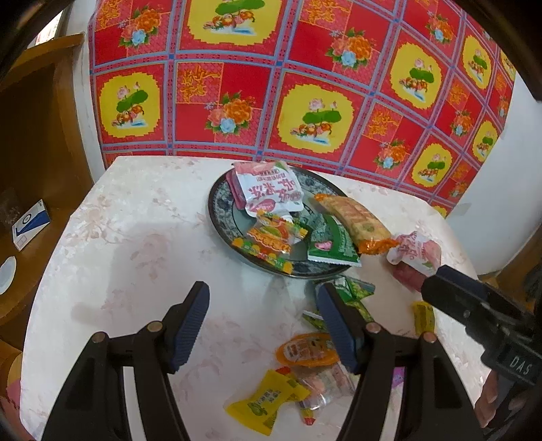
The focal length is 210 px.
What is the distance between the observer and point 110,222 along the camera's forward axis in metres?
0.179

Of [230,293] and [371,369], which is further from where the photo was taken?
[230,293]

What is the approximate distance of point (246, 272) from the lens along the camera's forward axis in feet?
0.581

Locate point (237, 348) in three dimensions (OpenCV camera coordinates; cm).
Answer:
(-1.8, 8.5, 13.3)

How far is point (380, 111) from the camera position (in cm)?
25.5

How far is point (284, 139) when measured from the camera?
0.299 meters

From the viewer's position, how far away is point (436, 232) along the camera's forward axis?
0.279m

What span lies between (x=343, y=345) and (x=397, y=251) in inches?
7.29

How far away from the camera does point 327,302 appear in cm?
9.6

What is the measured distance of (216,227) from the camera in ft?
0.588

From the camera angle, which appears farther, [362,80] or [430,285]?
[362,80]

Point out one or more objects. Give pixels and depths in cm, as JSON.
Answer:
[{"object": "green sachet", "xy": [334, 244], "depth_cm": 16.7}, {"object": "white-and-pink packet", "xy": [271, 188], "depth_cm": 20.7}, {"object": "pale marbled table", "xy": [135, 237], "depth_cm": 17.6}, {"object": "long orange wrapper", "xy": [356, 218], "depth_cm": 19.3}, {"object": "dark patterned round plate", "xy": [220, 217], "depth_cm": 19.8}]

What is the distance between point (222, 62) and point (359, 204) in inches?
9.93

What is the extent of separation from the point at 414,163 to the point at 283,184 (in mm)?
320

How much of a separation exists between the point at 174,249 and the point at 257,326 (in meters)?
0.100

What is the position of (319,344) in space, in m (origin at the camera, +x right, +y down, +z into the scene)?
(0.040, 0.080, 0.127)

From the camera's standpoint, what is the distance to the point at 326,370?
4.40 inches
